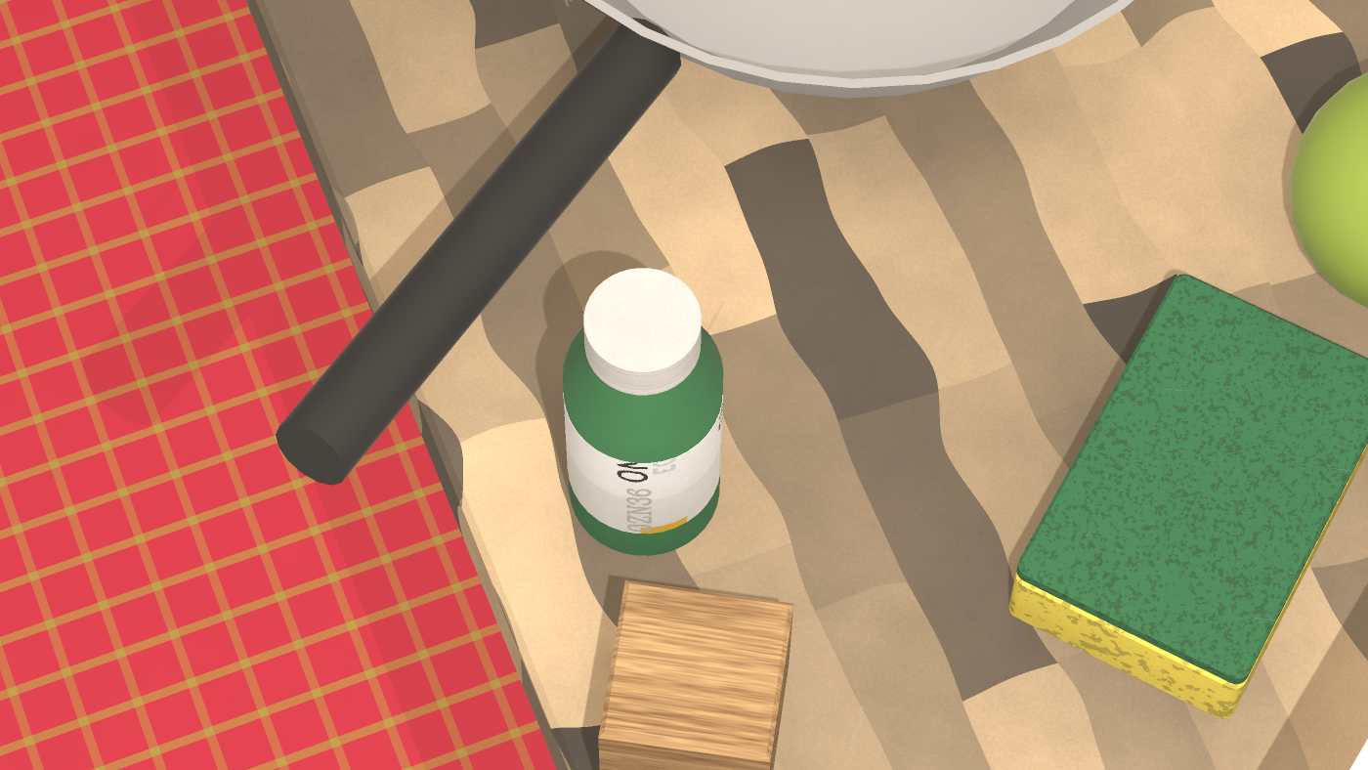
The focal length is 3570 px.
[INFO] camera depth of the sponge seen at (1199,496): 96.3 cm
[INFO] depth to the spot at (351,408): 92.8 cm
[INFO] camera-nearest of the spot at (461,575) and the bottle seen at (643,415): the bottle seen at (643,415)
